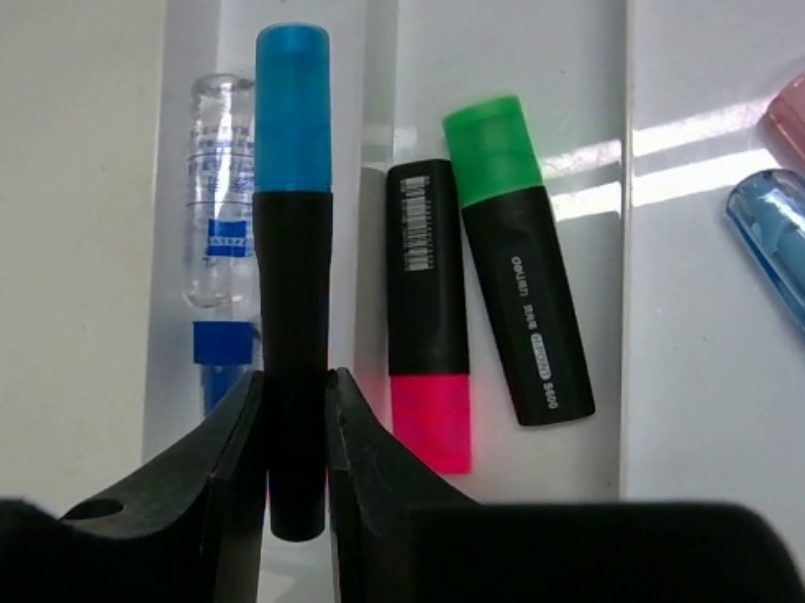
From one end to the other, the blue-capped black marker at (292, 89) is roughly 0.11 meters.
In the comparison between the blue-capped black marker at (292, 89) and the blue-capped highlighter at (787, 222), the closer to the camera is the blue-capped black marker.
